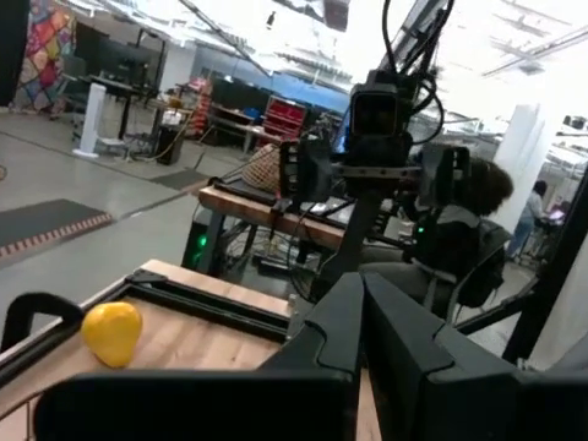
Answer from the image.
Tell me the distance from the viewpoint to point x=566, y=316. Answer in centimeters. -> Roughly 275.2 cm.
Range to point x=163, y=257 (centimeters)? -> Around 306.4 cm.
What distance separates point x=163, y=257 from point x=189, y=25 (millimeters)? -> 3731 mm or so.
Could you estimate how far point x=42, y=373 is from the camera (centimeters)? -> About 52.7 cm from the camera.
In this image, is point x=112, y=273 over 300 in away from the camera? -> no
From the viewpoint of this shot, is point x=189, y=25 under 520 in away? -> yes
